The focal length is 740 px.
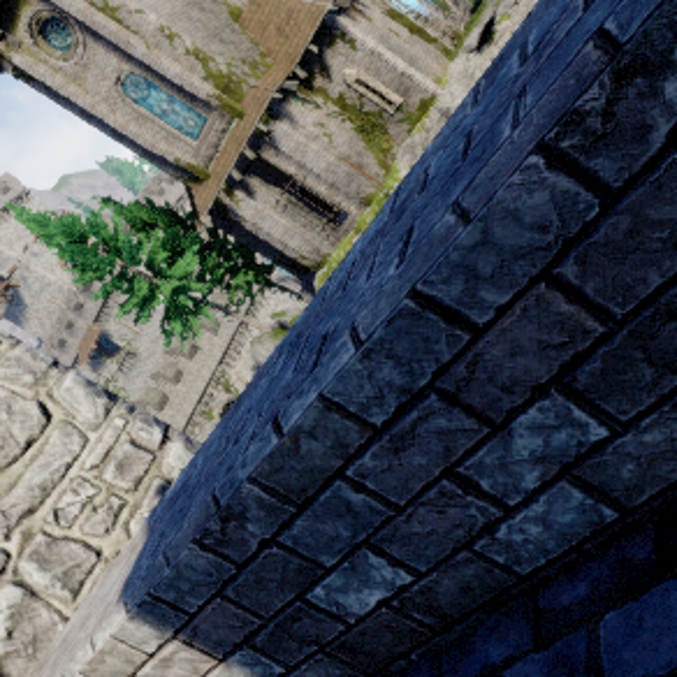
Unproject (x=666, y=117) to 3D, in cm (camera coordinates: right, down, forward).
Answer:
(65, -44, 147)

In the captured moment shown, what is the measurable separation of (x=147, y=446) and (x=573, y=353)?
6.27 meters

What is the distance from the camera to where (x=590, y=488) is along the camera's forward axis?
2124 mm

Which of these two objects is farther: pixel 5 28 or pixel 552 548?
pixel 5 28

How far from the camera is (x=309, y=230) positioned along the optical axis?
32.8 m

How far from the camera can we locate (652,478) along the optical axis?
2.05 meters

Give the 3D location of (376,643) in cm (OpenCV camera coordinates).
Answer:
(15, 117, 286)

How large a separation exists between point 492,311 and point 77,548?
224 inches

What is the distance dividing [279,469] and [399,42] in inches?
1303

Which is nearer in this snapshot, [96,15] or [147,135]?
[96,15]

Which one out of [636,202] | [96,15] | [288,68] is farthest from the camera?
[288,68]

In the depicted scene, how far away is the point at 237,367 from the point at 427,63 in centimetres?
3464

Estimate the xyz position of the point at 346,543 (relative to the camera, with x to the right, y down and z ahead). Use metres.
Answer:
(0.03, 0.69, 2.52)

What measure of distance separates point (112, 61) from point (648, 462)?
31.9 metres

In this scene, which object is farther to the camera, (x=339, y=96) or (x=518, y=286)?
(x=339, y=96)

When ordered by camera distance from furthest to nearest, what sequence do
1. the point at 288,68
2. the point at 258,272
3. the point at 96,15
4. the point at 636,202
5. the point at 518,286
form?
the point at 258,272 > the point at 288,68 > the point at 96,15 > the point at 518,286 > the point at 636,202

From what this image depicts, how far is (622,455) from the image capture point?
2.02m

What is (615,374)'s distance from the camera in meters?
1.87

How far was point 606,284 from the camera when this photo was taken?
172 centimetres

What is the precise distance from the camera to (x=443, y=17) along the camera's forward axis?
3865cm

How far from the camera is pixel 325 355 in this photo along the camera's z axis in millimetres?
2138

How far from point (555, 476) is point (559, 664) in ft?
1.81

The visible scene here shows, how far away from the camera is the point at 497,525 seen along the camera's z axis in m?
2.30
